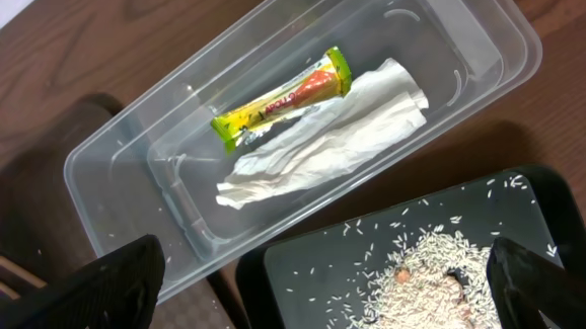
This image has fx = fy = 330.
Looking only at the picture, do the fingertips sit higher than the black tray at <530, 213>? no
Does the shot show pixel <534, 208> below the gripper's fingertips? no
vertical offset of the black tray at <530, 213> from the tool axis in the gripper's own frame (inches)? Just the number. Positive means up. -3.6
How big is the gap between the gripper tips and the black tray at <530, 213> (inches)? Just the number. 9.7
